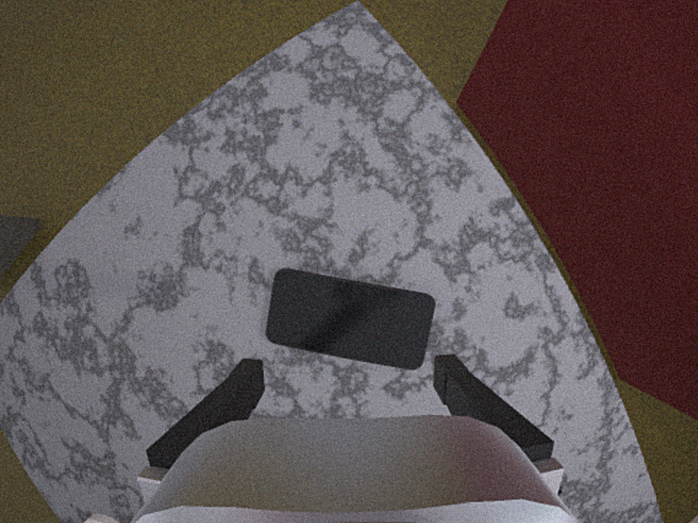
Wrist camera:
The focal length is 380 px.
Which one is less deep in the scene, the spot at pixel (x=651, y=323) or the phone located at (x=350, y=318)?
the phone located at (x=350, y=318)
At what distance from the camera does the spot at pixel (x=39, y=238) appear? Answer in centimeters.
Depth: 115.1 centimeters.
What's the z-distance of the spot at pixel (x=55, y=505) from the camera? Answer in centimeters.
Close to 37.1 centimeters.
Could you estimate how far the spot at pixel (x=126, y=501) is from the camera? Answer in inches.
Estimated at 14.1 inches.
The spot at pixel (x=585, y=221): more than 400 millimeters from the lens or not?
yes
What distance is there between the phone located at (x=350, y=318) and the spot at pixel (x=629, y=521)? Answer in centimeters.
Close to 46.2 centimeters.
